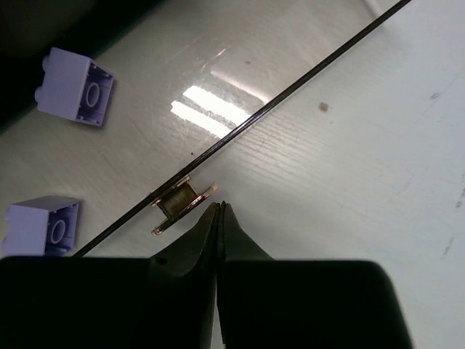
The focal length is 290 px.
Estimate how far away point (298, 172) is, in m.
0.184
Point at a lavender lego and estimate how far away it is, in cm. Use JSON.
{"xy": [73, 92], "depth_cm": 14.2}
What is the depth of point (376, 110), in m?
0.183
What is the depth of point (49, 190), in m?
0.180
